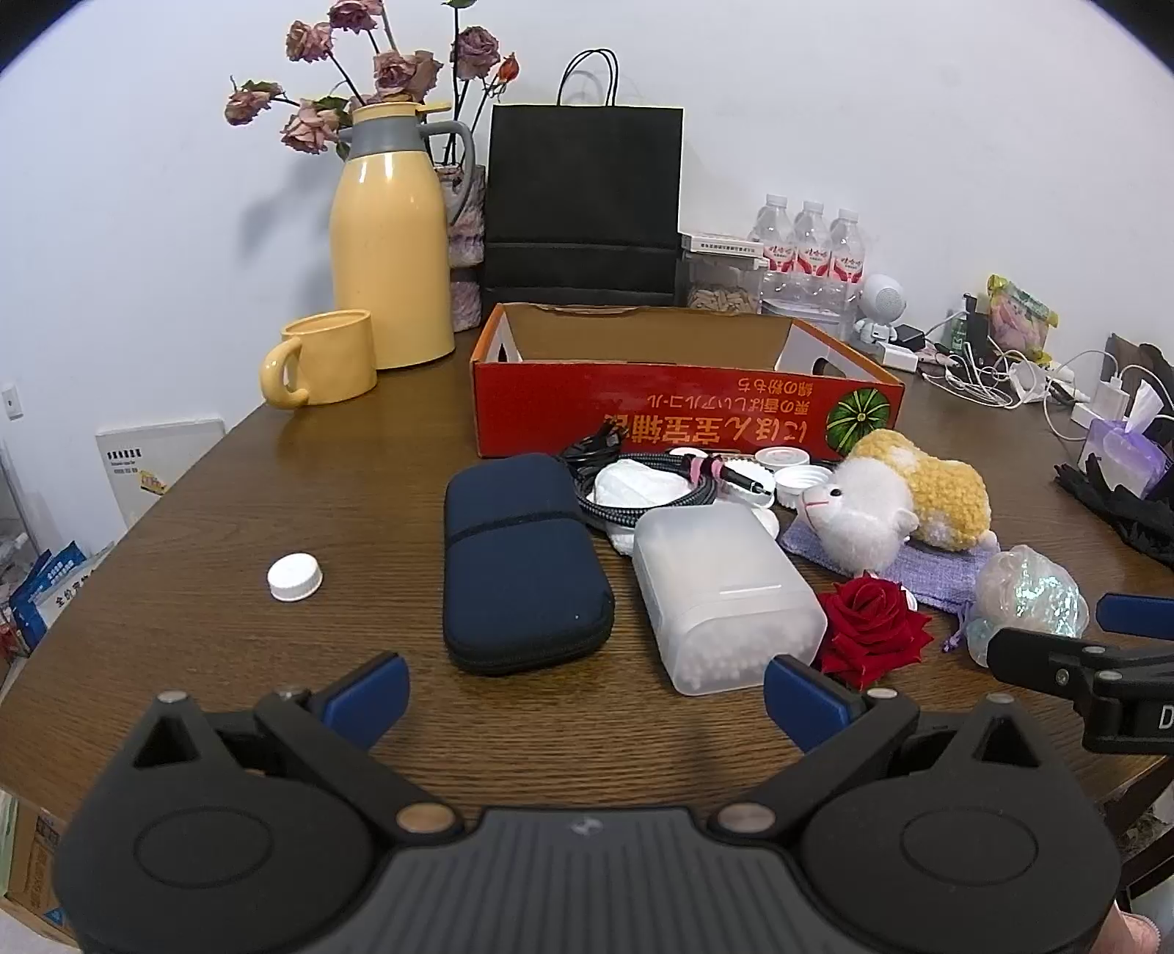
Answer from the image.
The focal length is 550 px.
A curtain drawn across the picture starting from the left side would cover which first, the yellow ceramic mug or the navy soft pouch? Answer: The yellow ceramic mug
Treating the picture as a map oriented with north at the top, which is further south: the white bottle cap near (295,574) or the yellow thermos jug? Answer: The white bottle cap
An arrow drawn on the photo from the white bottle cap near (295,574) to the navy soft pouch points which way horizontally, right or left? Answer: Right
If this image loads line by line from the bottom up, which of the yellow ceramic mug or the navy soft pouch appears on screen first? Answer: The navy soft pouch
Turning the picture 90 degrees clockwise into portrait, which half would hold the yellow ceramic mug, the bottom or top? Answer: Top
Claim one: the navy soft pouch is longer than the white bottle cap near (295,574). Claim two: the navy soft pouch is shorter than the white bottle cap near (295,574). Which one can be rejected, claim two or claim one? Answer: Claim two
